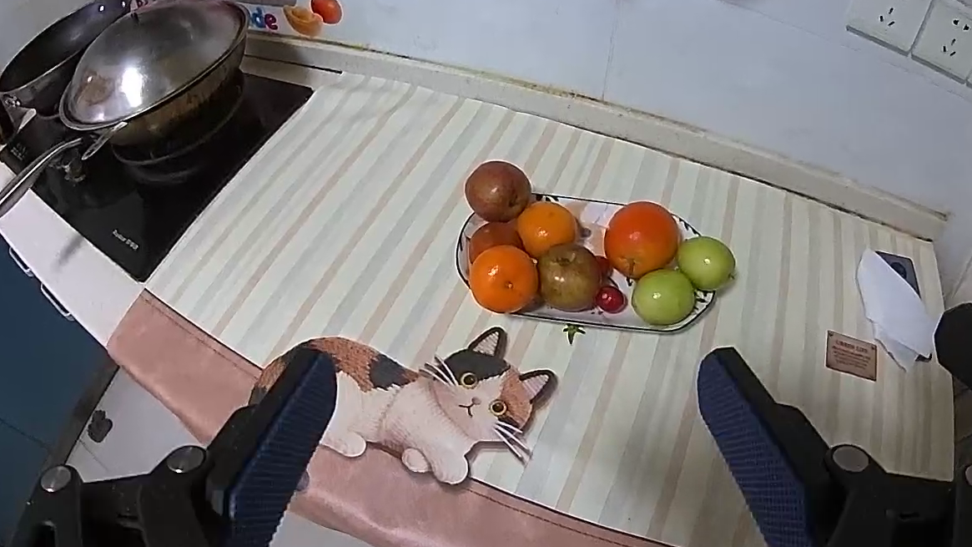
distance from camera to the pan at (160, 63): 52.3 cm.
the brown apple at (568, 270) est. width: 5.8 cm.
